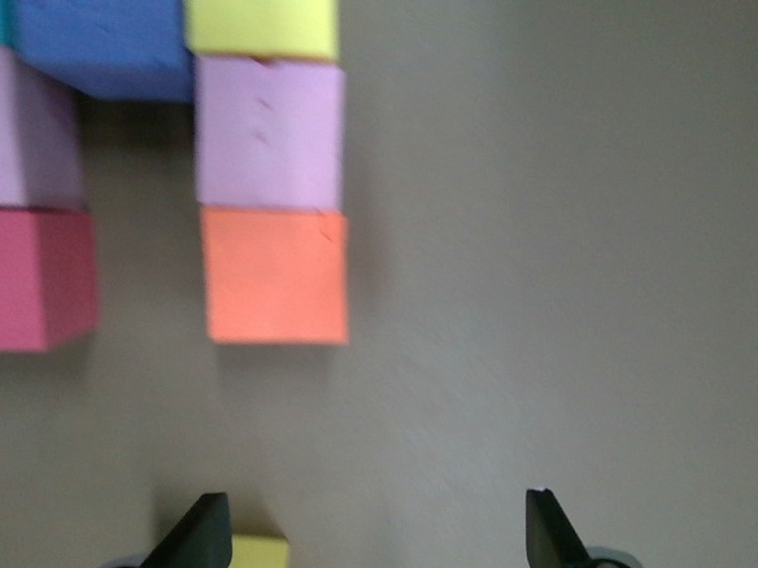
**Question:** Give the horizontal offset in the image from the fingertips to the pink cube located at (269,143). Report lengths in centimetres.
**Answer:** 5.0 centimetres to the left

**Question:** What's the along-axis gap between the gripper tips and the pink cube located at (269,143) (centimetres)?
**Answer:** roughly 6.7 centimetres

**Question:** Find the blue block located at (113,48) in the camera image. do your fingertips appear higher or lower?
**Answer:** lower

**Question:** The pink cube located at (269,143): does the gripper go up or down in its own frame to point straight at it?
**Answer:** up

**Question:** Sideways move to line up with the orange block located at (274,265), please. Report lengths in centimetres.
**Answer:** 5.0 centimetres to the left

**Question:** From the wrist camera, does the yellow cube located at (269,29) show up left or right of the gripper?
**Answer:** left

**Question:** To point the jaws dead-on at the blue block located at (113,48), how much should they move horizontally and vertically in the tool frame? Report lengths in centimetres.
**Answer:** 11.0 centimetres to the left, 16.2 centimetres up

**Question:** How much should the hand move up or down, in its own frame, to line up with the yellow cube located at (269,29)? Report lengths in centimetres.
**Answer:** 17.1 centimetres up

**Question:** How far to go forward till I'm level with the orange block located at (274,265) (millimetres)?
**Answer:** roughly 70 millimetres

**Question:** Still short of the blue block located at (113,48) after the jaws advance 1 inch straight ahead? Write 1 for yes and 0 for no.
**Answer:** 1

